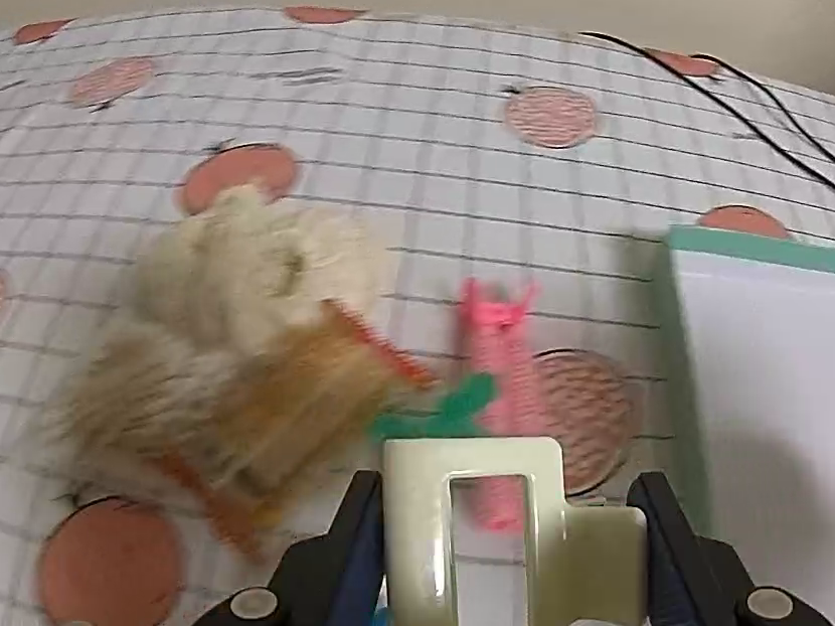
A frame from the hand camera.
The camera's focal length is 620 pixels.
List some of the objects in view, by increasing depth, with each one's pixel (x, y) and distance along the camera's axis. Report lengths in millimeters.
- green plastic toy: [455, 415], 218 mm
- pink plastic clip: [494, 333], 250 mm

